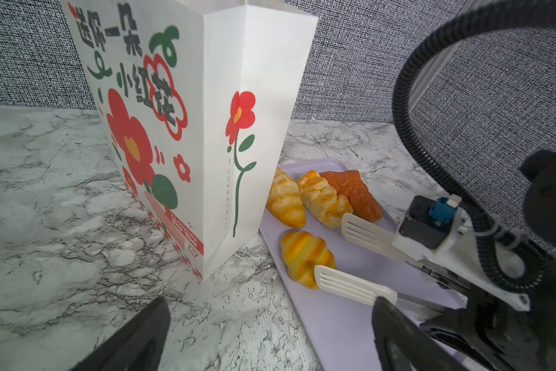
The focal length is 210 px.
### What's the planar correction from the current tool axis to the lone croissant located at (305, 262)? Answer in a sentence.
It's 5.2 cm right and 11.5 cm down.

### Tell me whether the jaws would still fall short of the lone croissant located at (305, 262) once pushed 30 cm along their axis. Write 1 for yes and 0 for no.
0

